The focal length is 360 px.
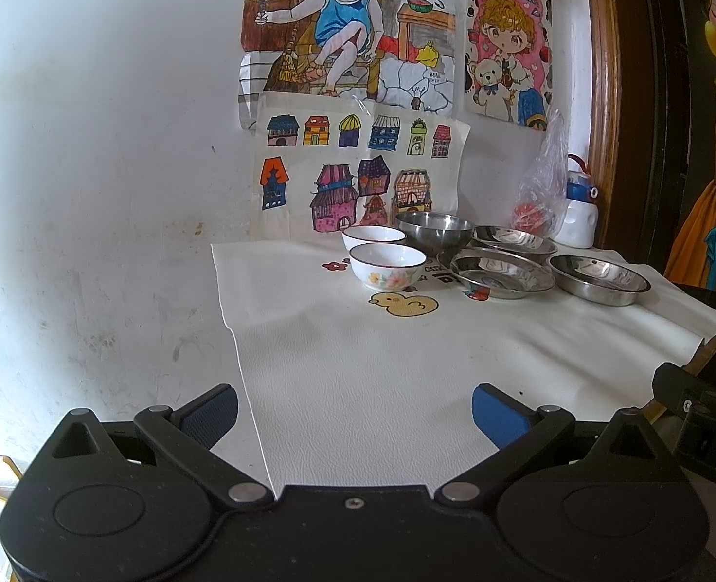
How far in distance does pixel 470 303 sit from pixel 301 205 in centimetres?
31.3

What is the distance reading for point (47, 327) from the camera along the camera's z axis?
17.90 inches

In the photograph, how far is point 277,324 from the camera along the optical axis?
319mm

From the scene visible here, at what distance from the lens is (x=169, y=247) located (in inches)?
19.94

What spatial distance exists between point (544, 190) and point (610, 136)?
0.802 ft

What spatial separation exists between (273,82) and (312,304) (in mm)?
352

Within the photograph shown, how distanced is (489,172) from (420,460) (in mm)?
636

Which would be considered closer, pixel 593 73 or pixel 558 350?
pixel 558 350

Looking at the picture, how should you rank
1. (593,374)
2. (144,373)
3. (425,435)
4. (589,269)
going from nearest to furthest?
1. (425,435)
2. (593,374)
3. (589,269)
4. (144,373)

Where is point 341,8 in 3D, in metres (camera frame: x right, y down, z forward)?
(-0.024, -0.450, 0.451)

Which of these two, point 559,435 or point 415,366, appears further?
point 415,366

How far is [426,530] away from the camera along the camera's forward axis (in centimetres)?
4.9

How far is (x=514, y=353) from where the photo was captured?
0.30 m

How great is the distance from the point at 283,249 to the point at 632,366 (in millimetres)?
470

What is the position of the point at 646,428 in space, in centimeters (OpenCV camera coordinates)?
(7.8, 3.6, 6.9)

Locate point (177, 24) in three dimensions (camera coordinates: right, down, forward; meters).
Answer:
(-0.260, -0.391, 0.375)

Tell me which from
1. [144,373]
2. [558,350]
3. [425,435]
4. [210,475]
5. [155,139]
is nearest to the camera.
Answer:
[210,475]

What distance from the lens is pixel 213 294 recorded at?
0.56m

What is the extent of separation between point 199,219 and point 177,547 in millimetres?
537

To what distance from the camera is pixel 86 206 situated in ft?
1.40

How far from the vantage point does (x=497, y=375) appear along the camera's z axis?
0.27 meters

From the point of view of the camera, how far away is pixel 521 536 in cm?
4.4
